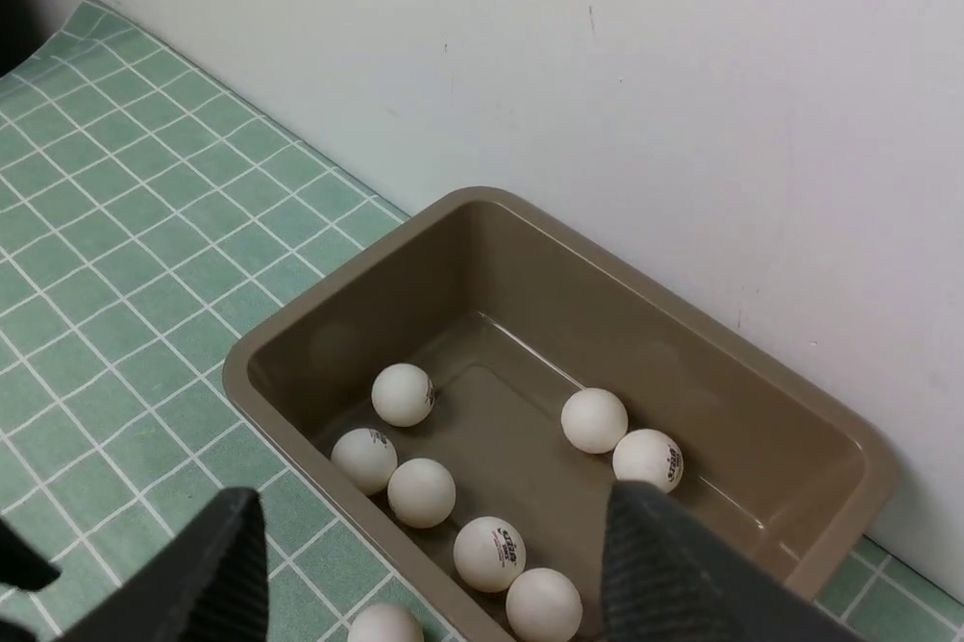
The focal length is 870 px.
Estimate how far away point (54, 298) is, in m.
0.655
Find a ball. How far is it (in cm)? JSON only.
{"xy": [422, 483], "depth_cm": 51.7}
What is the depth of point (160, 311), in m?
0.648
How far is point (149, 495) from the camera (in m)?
0.548
